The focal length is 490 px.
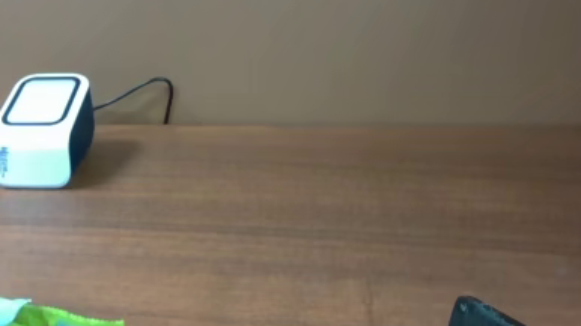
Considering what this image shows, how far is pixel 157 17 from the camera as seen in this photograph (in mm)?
561

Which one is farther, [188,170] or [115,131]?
[115,131]

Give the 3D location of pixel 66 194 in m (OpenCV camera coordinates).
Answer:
(-0.225, 0.033, 0.466)

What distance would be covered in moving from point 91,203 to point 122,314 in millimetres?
157

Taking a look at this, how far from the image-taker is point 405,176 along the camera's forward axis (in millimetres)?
520

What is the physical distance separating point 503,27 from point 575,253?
0.908 feet

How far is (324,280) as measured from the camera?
380mm

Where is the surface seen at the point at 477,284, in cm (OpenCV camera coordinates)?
(13.4, 8.8, 38.6)

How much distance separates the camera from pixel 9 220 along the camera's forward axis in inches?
16.68

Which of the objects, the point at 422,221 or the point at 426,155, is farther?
the point at 426,155

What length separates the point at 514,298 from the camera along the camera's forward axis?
1.234 feet

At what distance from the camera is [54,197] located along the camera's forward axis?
18.11 inches

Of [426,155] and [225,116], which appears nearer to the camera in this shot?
[426,155]

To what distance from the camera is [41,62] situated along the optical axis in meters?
0.581

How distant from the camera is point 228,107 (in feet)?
2.037

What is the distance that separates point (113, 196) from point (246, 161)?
0.148 m

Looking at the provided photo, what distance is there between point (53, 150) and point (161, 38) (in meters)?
0.200

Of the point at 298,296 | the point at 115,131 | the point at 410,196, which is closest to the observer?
the point at 298,296

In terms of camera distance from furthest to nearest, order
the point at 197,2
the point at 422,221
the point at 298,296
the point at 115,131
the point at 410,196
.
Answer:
the point at 115,131, the point at 197,2, the point at 410,196, the point at 422,221, the point at 298,296

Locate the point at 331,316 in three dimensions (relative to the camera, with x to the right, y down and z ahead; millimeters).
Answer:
(27, 105, 349)

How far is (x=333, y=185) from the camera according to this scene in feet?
1.641

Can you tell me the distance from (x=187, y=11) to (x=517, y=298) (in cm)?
43.2

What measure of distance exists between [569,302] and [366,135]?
28.2 cm
